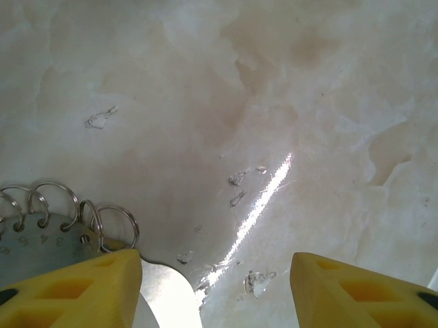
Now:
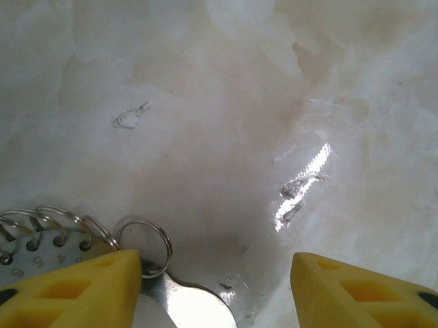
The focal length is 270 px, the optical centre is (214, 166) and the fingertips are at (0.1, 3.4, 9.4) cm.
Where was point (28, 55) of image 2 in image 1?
[11, 66]
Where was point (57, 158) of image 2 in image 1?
[36, 152]
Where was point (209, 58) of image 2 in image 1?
[166, 71]
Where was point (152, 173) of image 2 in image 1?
[119, 165]
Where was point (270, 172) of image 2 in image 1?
[218, 165]
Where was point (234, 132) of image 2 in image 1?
[188, 132]
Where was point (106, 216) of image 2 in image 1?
[79, 201]
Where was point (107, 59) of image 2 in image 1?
[79, 70]
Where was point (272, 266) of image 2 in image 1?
[221, 244]
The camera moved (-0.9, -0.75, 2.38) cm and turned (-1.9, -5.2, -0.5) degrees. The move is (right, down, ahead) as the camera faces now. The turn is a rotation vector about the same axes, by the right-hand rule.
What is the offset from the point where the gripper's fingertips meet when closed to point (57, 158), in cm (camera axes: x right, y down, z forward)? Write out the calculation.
Same point in image 1: (36, 152)
Lens distortion: small
Corrected for the turn = (36, 152) rotated by (1.9, 5.2, 0.5) degrees = (69, 143)
Parallax in y = 143 - 158 = -15 px
Pixels from centre = 143 - 166 = -23 px
Depth = (focal length * move down - pixels from centre * move ahead) / parallax = (270 * (-0.75) - (-23) * 2.38) / (-15) = (-202.5 - (-54.74)) / (-15) = -147.76 / (-15) = 9.9 cm
Right of the camera = (x - centre x) * depth / focal length = (57 - 214) * 9.9 / 270 = -5.8 cm
Down from the camera = (y - centre y) * depth / focal length = (158 - 166) * 9.9 / 270 = -0.3 cm
Offset = (right, down, depth) - fingertips = (-5.8, -0.3, 9.9) - (0.1, 3.4, 9.4) = (-5.9, -3.7, 0.5) cm
Between the fingers? no
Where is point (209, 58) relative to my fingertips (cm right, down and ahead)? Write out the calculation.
Same point in image 1: (166, 71)
Lens distortion: small
Corrected for the turn = (166, 71) rotated by (1.9, 5.2, 0.5) degrees = (191, 62)
Parallax in x = 191 - 209 = -18 px
Pixels from centre = 191 - 214 = -23 px
Depth = (focal length * move right - pixels from centre * move ahead) / parallax = (270 * (-0.9) - (-23) * 2.38) / (-18) = (-243 - (-54.74)) / (-18) = -188.26 / (-18) = 10.5 cm
Right of the camera = (x - centre x) * depth / focal length = (209 - 214) * 10.5 / 270 = -0.2 cm
Down from the camera = (y - centre y) * depth / focal length = (58 - 166) * 10.5 / 270 = -4.2 cm
Offset = (right, down, depth) - fingertips = (-0.2, -4.2, 10.5) - (0.1, 3.4, 9.4) = (-0.3, -7.6, 1.1) cm
Between the fingers? no
